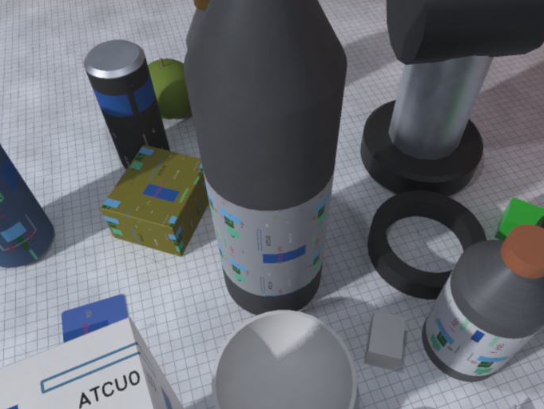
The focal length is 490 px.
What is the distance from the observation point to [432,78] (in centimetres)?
40.9

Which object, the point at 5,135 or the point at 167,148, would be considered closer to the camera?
the point at 167,148

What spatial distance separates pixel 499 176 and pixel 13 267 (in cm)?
48.7

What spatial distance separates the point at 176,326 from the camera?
41.9cm

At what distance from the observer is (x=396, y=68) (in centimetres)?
62.2

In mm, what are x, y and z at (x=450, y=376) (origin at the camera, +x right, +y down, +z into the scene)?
(142, 136, 389)

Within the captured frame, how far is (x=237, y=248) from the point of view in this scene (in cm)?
34.5

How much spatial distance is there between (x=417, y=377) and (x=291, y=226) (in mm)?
176

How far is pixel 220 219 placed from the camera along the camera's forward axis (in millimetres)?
333

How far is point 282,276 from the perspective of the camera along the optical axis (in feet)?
1.20

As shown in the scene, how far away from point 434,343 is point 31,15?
68.9 centimetres

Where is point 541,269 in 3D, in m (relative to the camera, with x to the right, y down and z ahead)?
(0.155, 0.037, 0.280)

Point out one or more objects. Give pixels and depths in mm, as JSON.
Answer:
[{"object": "bottle", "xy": [493, 303], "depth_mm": 305}, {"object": "bowl", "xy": [283, 377], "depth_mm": 388}, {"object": "can", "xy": [126, 97], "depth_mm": 436}]

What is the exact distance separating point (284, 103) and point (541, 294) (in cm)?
19.9

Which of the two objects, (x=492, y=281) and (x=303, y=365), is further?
(x=303, y=365)

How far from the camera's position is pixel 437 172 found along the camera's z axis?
47.1cm

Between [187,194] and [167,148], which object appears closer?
[187,194]

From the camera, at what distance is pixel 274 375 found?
389 mm
